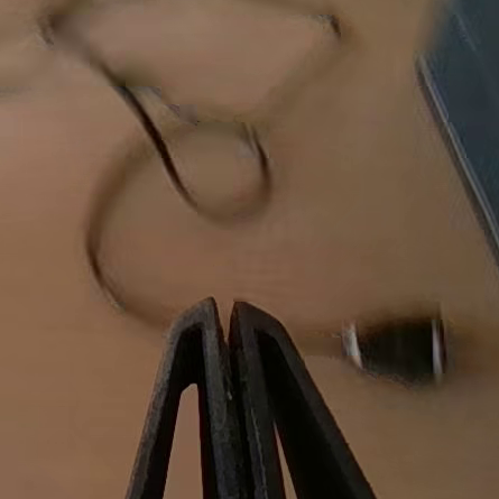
**If the camera's axes are x forward, y right, z up, what are the coordinates of the chunky black plug relative to the camera, in meters?**
(0.307, 0.099, 0.000)

